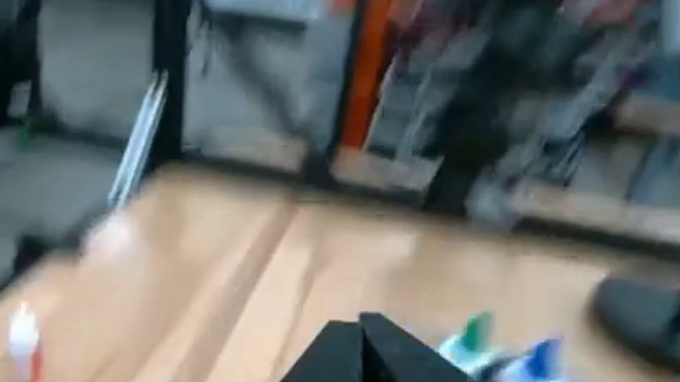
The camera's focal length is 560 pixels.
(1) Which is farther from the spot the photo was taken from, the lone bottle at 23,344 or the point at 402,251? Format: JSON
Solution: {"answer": "point at 402,251"}
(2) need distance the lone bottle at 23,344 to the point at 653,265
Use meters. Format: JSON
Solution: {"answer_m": 0.659}
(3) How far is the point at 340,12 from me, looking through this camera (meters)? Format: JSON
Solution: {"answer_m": 2.611}
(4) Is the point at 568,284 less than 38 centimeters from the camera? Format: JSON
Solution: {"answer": false}
